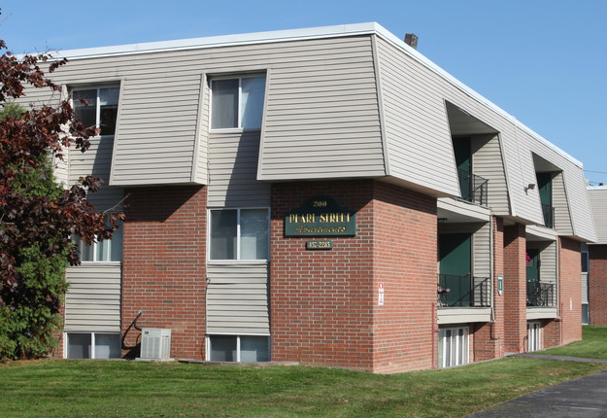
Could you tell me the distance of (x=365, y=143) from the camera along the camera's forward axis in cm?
2036

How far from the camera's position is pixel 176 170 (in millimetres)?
22029

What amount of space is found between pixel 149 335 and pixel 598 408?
10.1 m

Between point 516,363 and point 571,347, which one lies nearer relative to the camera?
point 516,363

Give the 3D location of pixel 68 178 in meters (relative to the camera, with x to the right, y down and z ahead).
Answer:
(-6.07, -0.79, 24.46)

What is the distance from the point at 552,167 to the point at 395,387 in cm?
2207

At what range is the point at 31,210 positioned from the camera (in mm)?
13534

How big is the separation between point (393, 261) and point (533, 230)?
1457 centimetres

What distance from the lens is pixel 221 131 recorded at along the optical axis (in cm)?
2242

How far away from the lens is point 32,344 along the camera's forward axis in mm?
22607

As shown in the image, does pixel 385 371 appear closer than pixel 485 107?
Yes

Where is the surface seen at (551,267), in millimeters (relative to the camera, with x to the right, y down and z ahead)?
(10002, 2374, 38622)

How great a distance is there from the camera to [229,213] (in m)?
22.3

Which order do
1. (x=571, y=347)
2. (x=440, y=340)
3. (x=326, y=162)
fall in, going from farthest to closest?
1. (x=571, y=347)
2. (x=440, y=340)
3. (x=326, y=162)

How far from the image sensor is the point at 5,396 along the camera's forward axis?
56.0 feet

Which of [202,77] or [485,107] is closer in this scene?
[202,77]

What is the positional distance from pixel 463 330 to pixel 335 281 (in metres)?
9.55

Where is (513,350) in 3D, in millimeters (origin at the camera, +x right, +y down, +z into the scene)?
(7212, 4859, 32853)

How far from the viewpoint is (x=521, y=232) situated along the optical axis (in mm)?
33203

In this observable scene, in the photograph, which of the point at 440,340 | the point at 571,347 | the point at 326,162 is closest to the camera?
the point at 326,162

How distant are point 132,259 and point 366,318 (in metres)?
6.11

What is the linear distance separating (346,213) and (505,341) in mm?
14182

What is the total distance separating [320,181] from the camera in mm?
21244
